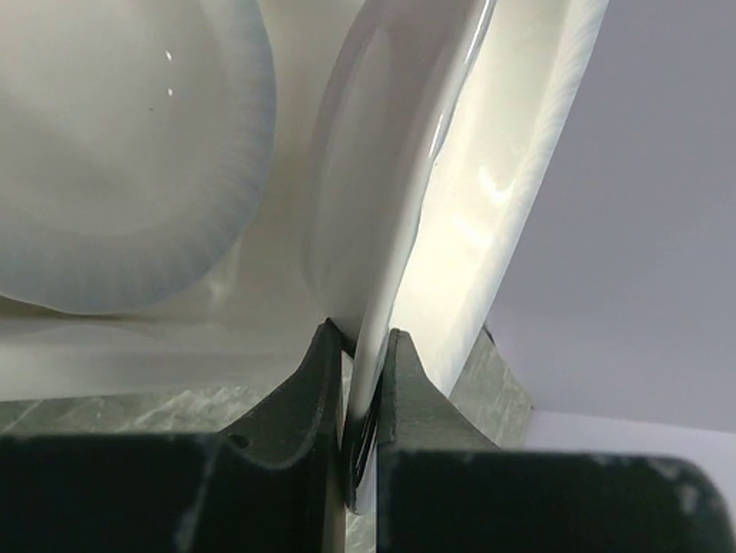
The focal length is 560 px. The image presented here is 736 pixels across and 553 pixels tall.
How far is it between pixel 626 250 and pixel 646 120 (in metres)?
0.191

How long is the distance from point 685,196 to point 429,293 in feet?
1.300

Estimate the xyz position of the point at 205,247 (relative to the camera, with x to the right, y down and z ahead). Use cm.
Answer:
(-7.2, -1.3, 25.3)

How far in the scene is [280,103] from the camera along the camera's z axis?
1.277 ft

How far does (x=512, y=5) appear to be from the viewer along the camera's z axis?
0.637 ft

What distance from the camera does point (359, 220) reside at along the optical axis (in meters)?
0.123

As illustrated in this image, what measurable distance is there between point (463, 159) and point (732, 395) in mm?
779

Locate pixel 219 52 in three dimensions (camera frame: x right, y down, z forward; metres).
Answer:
(-0.069, -0.105, 0.264)

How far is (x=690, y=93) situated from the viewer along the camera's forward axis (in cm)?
40.3

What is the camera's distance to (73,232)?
208mm

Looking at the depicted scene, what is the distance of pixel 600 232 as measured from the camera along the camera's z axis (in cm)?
57.9

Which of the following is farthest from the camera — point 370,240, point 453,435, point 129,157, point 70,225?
point 129,157

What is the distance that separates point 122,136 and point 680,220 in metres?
0.496

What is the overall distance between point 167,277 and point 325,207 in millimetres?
118

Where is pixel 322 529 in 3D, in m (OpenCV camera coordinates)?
(-0.005, 0.028, 0.061)

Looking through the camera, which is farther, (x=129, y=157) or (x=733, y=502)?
(x=733, y=502)

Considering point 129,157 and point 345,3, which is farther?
point 345,3

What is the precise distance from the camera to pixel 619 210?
1.776 feet

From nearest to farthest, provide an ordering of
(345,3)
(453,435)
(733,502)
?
(453,435), (345,3), (733,502)

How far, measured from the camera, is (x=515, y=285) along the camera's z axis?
726 mm

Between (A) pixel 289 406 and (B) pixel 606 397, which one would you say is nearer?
(A) pixel 289 406

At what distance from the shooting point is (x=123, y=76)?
0.242 metres

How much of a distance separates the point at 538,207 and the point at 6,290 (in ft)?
1.652
